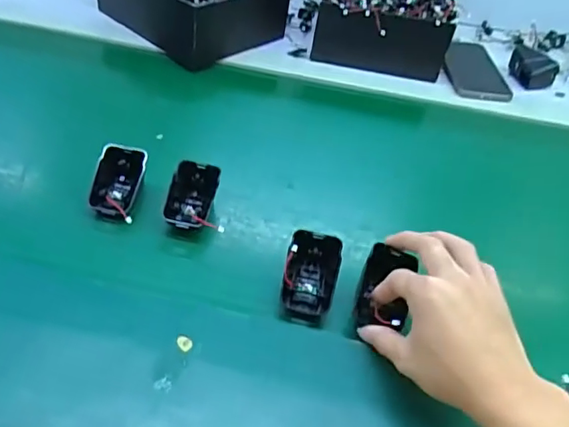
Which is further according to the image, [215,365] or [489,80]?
[489,80]

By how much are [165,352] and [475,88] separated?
1.883 ft

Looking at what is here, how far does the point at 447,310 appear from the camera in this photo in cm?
35.5

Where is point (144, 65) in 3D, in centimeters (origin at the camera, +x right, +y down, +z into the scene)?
(-22.1, -23.4, 82.2)

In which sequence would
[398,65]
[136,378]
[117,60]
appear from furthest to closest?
[117,60] → [398,65] → [136,378]

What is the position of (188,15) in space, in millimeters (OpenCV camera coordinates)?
(-122, -250, 661)

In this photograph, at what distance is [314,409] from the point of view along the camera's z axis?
38.2 cm

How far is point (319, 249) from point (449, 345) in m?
0.143

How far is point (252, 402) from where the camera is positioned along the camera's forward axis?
0.380 m

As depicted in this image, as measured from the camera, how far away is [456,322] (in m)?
0.351

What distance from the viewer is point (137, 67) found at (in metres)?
0.828

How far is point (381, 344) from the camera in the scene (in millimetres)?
404

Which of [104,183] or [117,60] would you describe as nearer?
[104,183]

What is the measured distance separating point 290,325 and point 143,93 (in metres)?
0.552

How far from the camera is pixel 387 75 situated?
759 mm

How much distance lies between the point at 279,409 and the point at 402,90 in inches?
20.74

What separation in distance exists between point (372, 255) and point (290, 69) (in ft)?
1.295

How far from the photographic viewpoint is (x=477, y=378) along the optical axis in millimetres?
334

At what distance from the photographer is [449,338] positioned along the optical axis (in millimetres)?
350

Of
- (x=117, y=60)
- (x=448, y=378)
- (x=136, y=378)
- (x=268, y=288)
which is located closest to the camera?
(x=448, y=378)

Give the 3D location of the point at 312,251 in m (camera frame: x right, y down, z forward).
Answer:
(0.024, 0.033, 0.456)

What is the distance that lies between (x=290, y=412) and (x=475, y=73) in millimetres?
594
